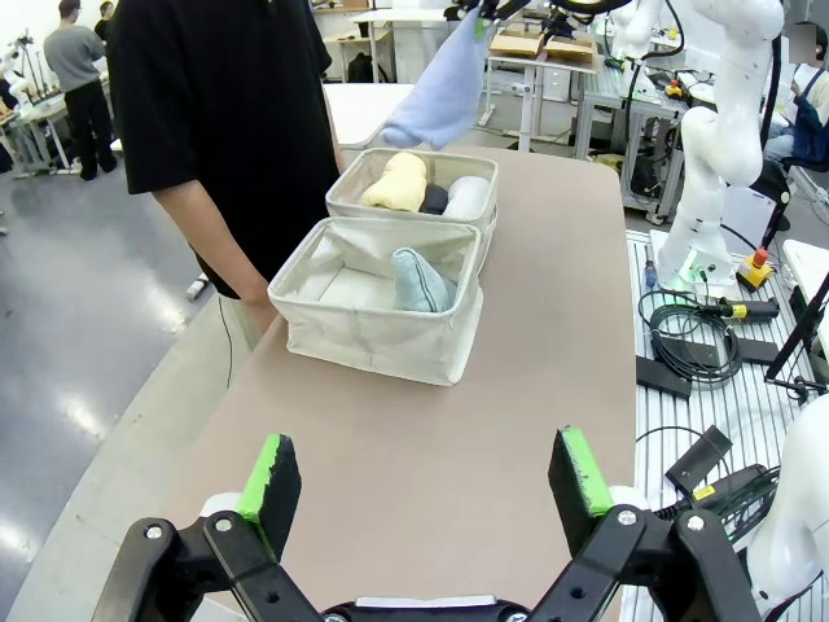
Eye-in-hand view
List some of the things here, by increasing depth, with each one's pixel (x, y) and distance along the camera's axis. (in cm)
- light blue rolled cloth: [442, 105], 56.7 cm
- light blue rolled cloth: [419, 287], 58.3 cm
- yellow rolled cloth: [402, 185], 80.7 cm
- white fabric storage basket: [334, 293], 81.0 cm
- black rolled cloth: [435, 201], 86.6 cm
- white fabric storage basket: [442, 169], 92.1 cm
- cardboard box: [582, 48], 200.0 cm
- cardboard box: [508, 42], 206.2 cm

